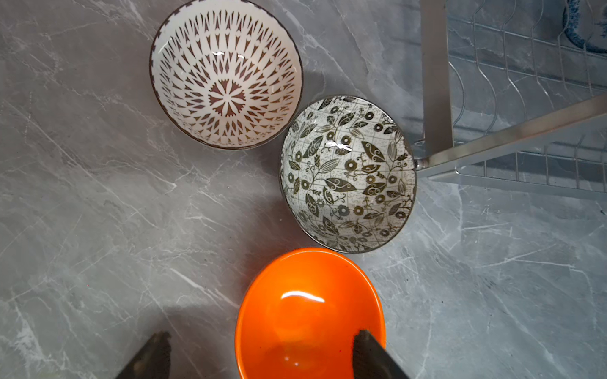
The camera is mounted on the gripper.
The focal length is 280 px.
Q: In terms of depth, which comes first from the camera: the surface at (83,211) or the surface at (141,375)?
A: the surface at (141,375)
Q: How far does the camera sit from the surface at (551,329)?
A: about 0.354 metres
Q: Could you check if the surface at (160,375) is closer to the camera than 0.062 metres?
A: nope
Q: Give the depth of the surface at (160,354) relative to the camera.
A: about 0.082 metres
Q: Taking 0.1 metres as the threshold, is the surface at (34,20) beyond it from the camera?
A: yep
